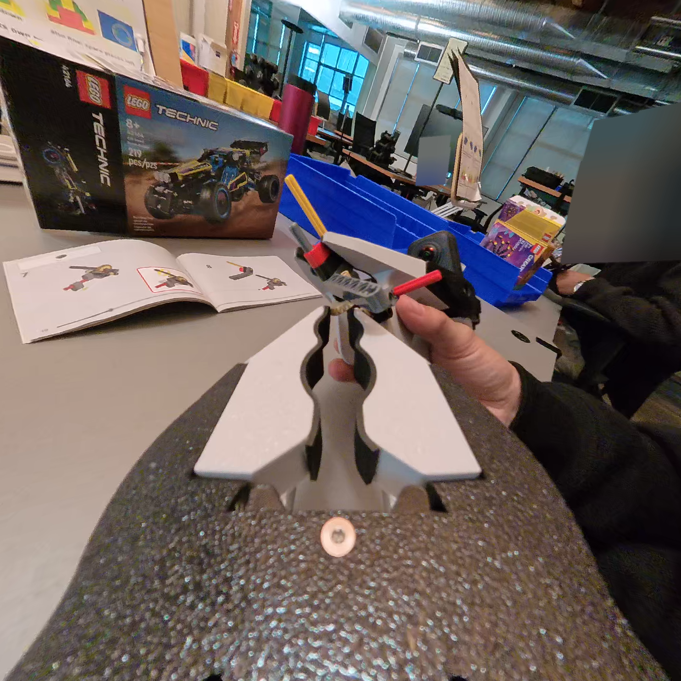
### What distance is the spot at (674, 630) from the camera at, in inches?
5.9 inches from the camera.

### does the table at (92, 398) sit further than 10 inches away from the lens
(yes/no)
No.

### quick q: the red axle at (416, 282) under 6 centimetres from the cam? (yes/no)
No.

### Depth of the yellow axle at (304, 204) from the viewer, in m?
Depth: 0.143 metres.

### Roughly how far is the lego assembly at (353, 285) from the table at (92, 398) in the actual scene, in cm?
Somewhere around 17.3 centimetres.

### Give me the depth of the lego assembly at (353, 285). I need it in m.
Approximately 0.128 metres.

